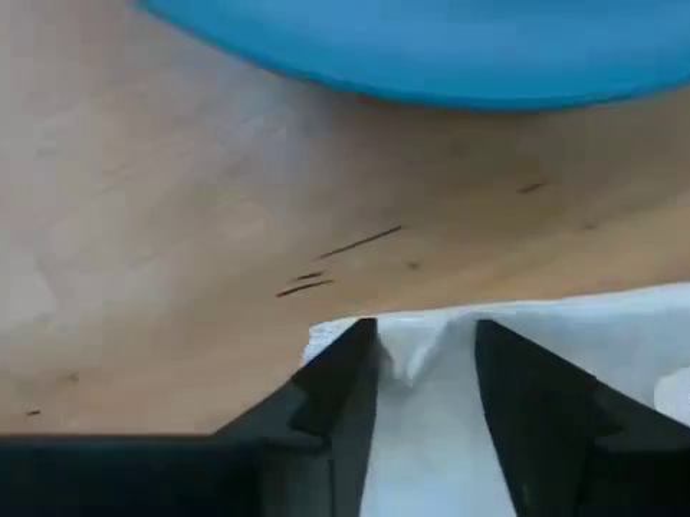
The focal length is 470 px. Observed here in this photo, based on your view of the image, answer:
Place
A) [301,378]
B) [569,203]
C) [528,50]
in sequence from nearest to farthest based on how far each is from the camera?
[301,378] → [528,50] → [569,203]

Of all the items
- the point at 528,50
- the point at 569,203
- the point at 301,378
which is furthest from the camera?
the point at 569,203

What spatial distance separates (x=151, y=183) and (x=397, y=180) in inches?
2.51

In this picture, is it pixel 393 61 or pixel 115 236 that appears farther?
pixel 115 236

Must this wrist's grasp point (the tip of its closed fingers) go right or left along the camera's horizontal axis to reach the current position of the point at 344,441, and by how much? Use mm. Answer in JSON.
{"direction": "left", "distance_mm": 19}

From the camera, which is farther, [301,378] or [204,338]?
[204,338]

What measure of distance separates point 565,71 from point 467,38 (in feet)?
0.072

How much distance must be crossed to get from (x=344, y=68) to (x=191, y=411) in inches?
4.12

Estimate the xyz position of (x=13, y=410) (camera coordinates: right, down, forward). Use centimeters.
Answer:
(-9.9, 4.6, 14.6)

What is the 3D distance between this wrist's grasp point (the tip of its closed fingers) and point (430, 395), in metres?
0.019

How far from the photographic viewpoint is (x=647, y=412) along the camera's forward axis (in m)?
0.061

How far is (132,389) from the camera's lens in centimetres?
14.0

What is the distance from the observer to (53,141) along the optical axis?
123 mm

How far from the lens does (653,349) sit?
0.349 feet

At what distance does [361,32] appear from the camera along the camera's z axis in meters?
0.099

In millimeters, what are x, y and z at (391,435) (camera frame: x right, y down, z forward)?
(13, 47, 123)

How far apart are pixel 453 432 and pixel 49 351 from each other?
11.7cm

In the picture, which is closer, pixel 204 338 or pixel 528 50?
pixel 528 50

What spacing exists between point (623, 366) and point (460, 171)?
6.3 cm

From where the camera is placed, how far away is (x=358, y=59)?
9.9 cm

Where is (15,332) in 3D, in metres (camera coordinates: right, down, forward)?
(-0.093, 0.021, 0.138)

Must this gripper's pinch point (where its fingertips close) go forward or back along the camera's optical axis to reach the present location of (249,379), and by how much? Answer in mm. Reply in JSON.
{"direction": "forward", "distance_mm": 27}

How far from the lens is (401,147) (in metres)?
0.116

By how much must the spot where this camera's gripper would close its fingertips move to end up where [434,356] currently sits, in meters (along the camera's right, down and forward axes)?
(0.004, 0.004, 0.006)

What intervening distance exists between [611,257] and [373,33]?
84 mm

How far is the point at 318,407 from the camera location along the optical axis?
0.065m

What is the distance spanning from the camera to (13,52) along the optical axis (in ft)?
0.385
